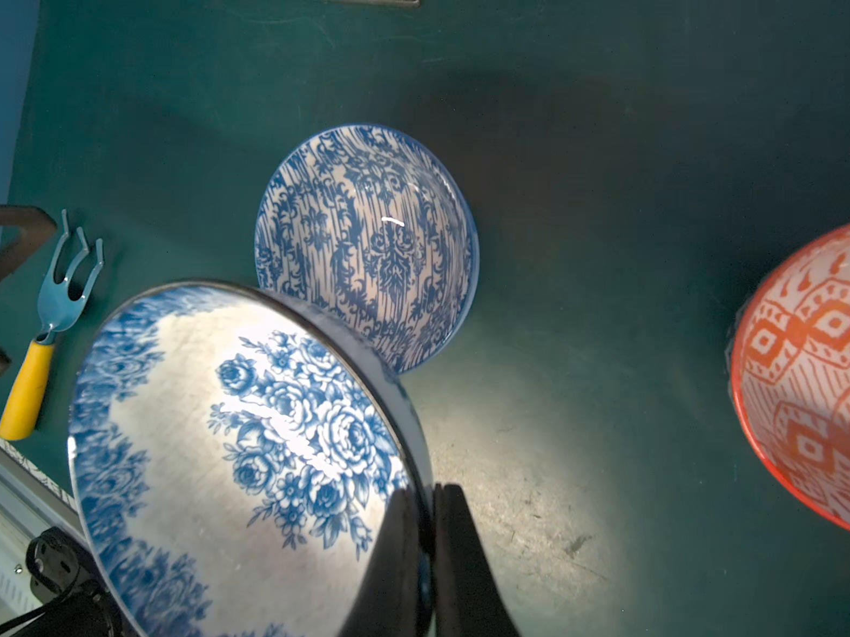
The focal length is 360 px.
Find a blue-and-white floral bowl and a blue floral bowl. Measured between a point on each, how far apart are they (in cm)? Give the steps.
Blue-and-white floral bowl: pixel (241, 455), depth: about 14.3 cm
Blue floral bowl: pixel (364, 232), depth: about 21.1 cm
Offset in the image plane: about 10.3 cm
Depth offset = 21.1 - 14.3 = 6.8 cm
Total distance = sqrt(offset in the image plane^2 + depth offset^2) = sqrt(10.3^2 + 6.8^2) = 12.3 cm
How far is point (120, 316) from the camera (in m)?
0.116
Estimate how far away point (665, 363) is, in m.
0.204
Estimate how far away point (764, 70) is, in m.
0.187
